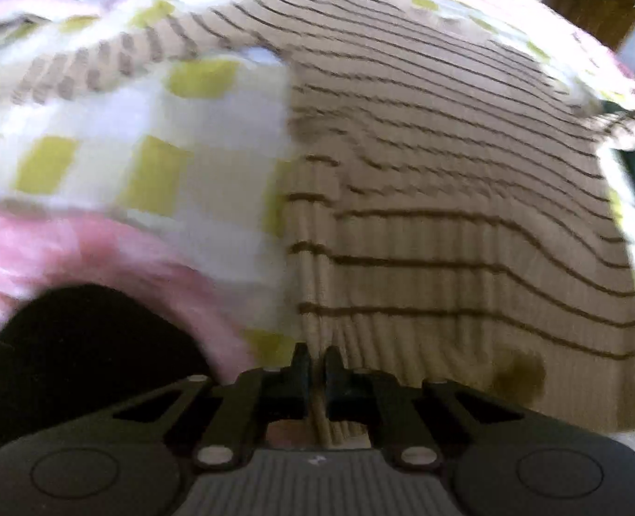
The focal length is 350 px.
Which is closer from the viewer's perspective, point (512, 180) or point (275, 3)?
point (512, 180)

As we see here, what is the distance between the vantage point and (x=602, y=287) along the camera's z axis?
0.743 ft

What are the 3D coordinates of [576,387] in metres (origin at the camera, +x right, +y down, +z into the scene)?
(0.191, 0.092, 0.189)

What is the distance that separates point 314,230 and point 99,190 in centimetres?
14.9

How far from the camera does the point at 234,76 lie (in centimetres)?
26.4

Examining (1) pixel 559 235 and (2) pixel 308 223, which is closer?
(2) pixel 308 223

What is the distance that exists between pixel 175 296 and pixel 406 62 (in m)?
0.304

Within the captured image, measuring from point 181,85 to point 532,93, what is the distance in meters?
0.395

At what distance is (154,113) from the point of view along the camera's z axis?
23.1 centimetres

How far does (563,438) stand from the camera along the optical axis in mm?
53

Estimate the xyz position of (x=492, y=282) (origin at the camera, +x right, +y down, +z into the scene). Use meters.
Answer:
(0.111, 0.015, 0.201)

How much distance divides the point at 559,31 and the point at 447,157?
3.132ft

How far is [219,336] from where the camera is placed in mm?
173

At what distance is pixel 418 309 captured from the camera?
0.634 feet

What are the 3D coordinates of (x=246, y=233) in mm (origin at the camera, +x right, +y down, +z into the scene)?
(-42, -15, 202)

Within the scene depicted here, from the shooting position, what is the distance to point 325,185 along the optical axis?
0.216 m

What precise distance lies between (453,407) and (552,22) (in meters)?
1.226

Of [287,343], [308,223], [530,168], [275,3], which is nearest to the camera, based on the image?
[287,343]

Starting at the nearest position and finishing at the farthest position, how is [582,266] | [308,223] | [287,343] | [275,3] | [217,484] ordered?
[217,484] → [287,343] → [308,223] → [582,266] → [275,3]

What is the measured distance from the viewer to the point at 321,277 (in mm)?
190

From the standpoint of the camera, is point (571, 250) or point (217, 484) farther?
point (571, 250)

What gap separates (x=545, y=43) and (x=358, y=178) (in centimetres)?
72.3

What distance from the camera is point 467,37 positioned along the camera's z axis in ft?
1.232
